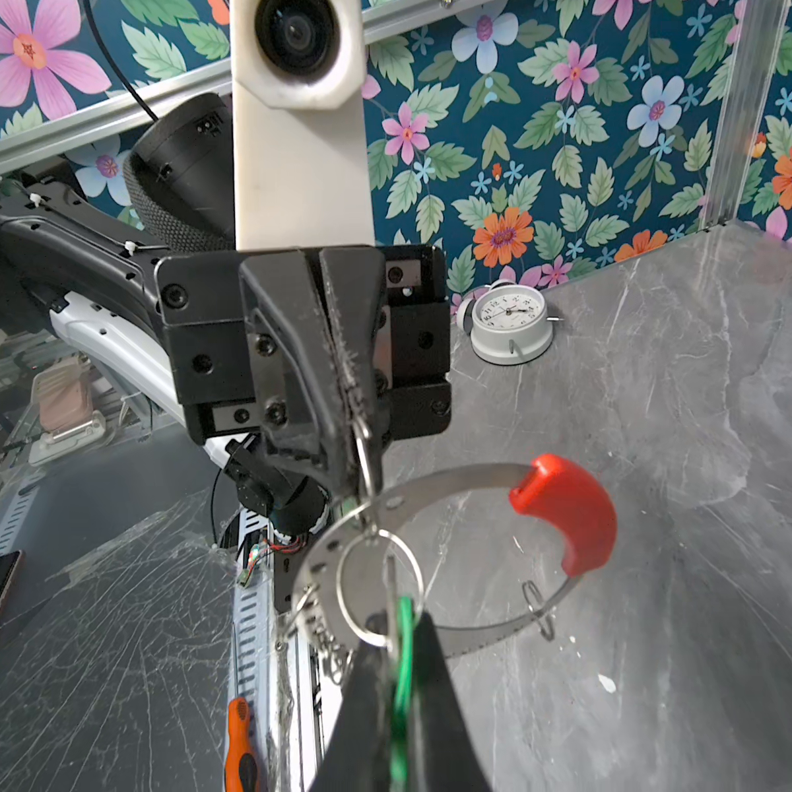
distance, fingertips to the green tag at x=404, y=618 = 0.5 inches
